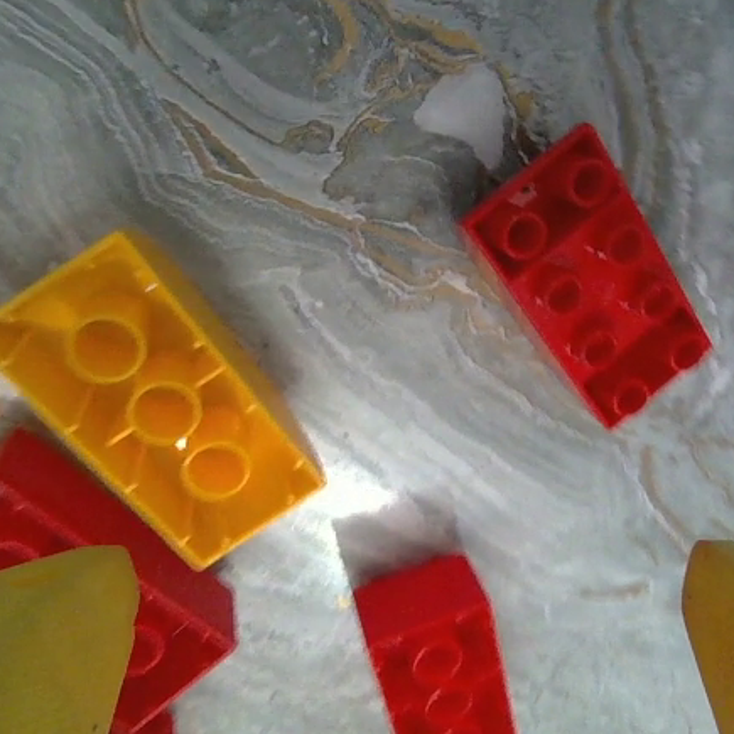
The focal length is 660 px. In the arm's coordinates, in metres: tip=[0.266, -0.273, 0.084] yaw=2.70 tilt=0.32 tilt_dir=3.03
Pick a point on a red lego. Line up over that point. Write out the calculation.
Red lego: pixel (562, 237)
Going straight down, the gripper lands at: (319, 391)
Gap right in the image ≈ 0.048 m
Gap up in the image ≈ 0.037 m
Image right, in the arm's axes = (cos(yaw), sin(yaw)) = (cos(2.70), sin(2.70)) = (-0.904, 0.427)
Image up, in the arm's axes = (-sin(yaw), cos(yaw)) = (-0.427, -0.904)
Move = gap right × image right + gap up × image up = 0.048 × (-0.904, 0.427) + 0.037 × (-0.427, -0.904) = (-0.059, -0.013) m
New position = tip + move = (0.266, -0.273) + (-0.059, -0.013) = (0.207, -0.286) m
Length of the move = √((-0.059)² + (-0.013)²) = 0.060 m
Lined up to begin with (within 0.02 m)? 0.060 ≥ 0.02, so no
